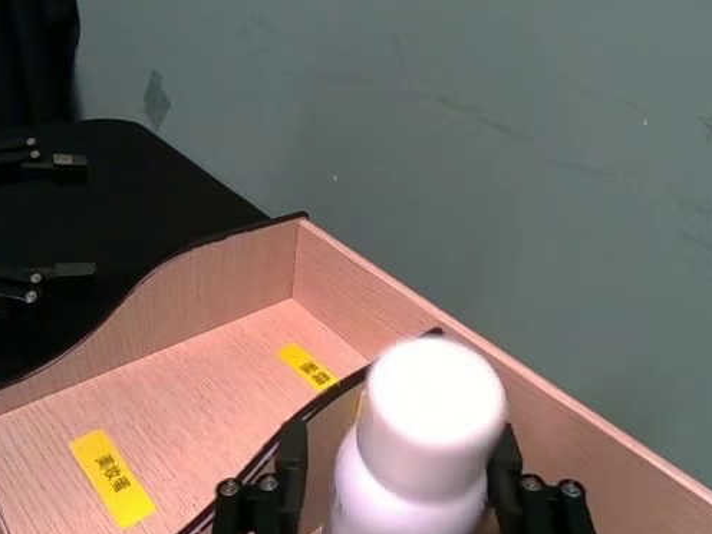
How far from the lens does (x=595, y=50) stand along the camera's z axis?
315mm

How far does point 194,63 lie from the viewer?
63.1 cm

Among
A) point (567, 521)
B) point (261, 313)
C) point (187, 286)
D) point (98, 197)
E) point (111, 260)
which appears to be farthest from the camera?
point (98, 197)

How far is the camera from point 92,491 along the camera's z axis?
0.221 meters

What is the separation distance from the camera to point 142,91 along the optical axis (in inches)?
29.25

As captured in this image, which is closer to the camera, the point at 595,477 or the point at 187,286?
the point at 595,477

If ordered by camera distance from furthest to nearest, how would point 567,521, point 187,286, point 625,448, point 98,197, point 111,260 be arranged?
1. point 98,197
2. point 111,260
3. point 187,286
4. point 625,448
5. point 567,521

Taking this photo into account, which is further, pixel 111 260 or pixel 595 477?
pixel 111 260

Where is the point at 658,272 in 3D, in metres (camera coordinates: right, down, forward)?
(0.177, 0.003, 0.326)

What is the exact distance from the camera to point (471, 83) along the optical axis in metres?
0.380

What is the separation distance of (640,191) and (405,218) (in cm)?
19.0

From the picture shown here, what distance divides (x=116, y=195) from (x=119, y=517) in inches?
17.43

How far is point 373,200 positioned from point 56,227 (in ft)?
0.963

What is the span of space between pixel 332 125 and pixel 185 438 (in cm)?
32.3

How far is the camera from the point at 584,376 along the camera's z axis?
38.4 centimetres

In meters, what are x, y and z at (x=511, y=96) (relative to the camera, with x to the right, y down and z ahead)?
(0.101, -0.110, 0.361)

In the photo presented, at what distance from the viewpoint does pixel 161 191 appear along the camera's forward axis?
2.012 feet

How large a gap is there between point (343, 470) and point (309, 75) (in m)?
0.416

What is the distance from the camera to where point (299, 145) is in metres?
0.539

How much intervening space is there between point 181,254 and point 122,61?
23.82 inches

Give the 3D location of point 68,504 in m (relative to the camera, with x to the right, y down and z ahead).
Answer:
(-0.109, 0.090, 0.215)

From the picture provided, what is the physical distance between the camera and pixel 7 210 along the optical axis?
53.6 centimetres

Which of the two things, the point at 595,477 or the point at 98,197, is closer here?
the point at 595,477
